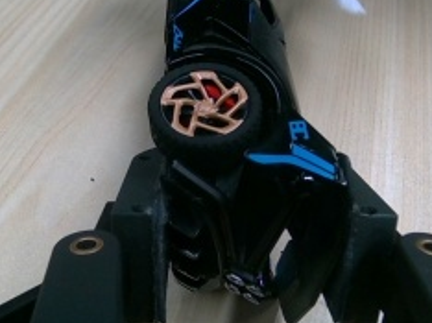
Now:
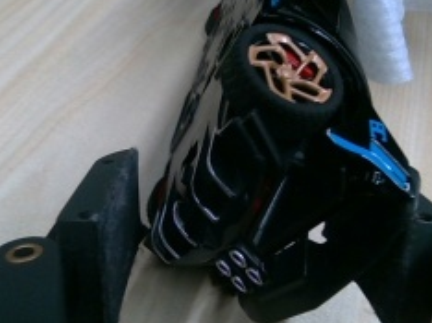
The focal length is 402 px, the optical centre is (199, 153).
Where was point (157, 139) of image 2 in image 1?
[141, 148]
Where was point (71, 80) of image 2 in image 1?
[54, 104]
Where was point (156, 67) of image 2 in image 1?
[132, 79]
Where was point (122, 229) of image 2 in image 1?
on the gripper
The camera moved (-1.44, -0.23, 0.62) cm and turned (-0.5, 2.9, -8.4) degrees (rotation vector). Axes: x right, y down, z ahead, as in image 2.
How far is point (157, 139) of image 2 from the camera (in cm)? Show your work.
Same point in image 1: (141, 148)
Lens distortion: small
Without the rotation = (141, 148) rotated by (0.5, -2.9, 8.4) degrees = (122, 134)
Parallax in x = 122 - 157 = -35 px
Pixels from centre = 122 - 199 = -77 px
Depth = (focal length · move right - pixels from centre · move ahead) / parallax = (402 · (-1.44) - (-77) · 0.62) / (-35) = (-578.88 - (-47.74)) / (-35) = -531.14 / (-35) = 15.2 cm
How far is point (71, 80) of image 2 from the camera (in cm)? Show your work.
Same point in image 1: (54, 104)
Lens distortion: small
Without the rotation = (54, 104) rotated by (0.5, -2.9, 8.4) degrees = (40, 77)
Parallax in x = 40 - 71 = -31 px
Pixels from centre = 40 - 199 = -159 px
Depth = (focal length · move right - pixels from centre · move ahead) / parallax = (402 · (-1.44) - (-159) · 0.62) / (-31) = (-578.88 - (-98.58)) / (-31) = -480.3 / (-31) = 15.5 cm
